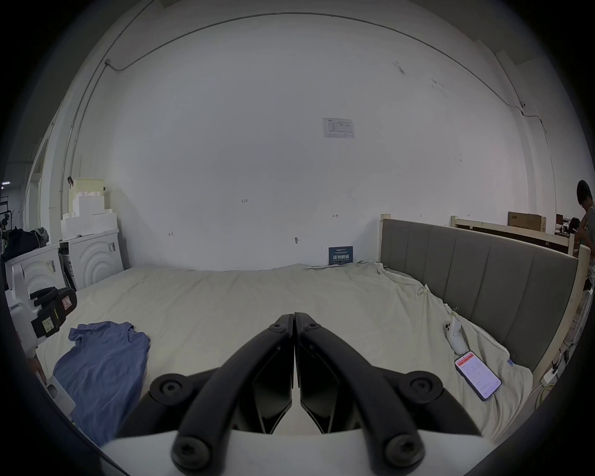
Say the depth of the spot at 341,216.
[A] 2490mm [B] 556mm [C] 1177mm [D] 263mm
[C]

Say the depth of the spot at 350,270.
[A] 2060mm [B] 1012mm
[B]

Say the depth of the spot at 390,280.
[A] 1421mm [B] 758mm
[B]

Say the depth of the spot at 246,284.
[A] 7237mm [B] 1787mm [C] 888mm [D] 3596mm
[C]

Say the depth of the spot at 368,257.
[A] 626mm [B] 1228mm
[B]

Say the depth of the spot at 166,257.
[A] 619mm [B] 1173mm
[B]

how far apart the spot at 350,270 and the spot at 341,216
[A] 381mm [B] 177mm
[A]

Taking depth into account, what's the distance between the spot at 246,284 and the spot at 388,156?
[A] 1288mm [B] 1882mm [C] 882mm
[A]

